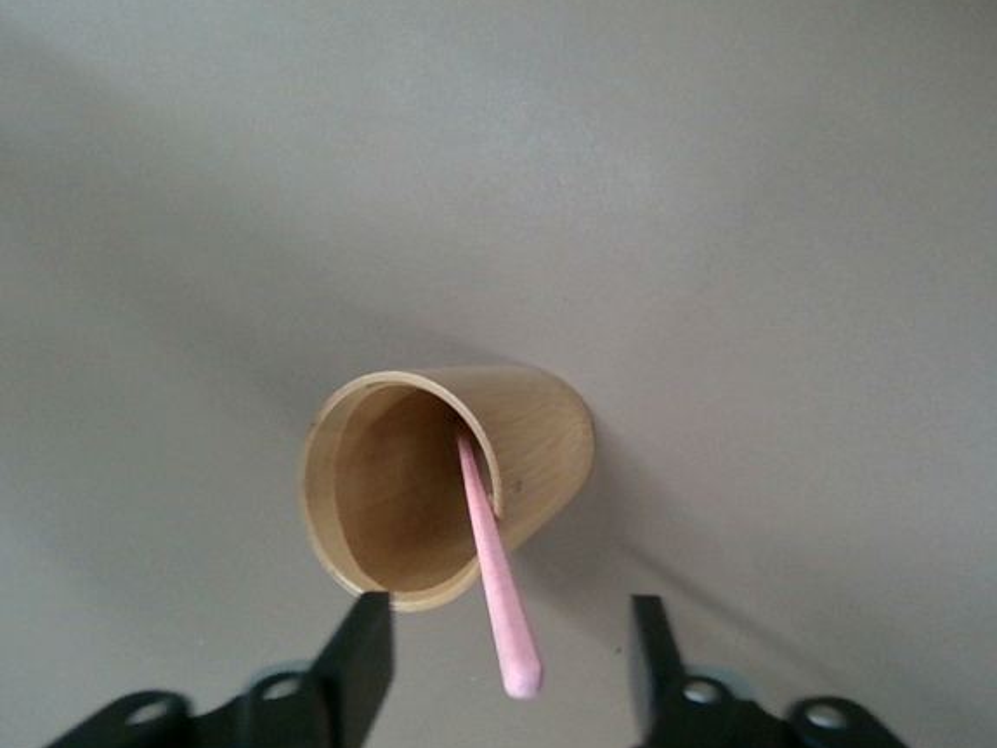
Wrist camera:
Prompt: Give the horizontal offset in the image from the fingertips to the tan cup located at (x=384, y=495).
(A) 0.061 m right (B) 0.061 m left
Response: B

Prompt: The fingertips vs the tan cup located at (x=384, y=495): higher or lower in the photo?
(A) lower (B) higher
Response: A

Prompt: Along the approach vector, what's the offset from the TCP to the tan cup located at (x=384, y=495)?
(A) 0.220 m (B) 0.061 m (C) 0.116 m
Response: C

